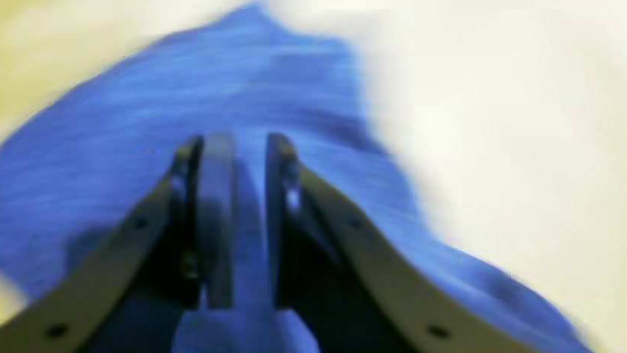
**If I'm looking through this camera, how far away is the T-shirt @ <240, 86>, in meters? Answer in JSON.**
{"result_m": 0.187}

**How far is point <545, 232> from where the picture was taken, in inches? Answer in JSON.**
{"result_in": 7.9}

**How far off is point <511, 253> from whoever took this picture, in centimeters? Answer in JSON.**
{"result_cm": 19.9}

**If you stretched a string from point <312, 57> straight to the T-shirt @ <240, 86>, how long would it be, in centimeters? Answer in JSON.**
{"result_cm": 3.6}

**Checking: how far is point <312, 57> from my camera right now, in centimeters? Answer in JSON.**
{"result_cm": 19.4}

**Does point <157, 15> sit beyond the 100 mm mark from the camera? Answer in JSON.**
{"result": true}

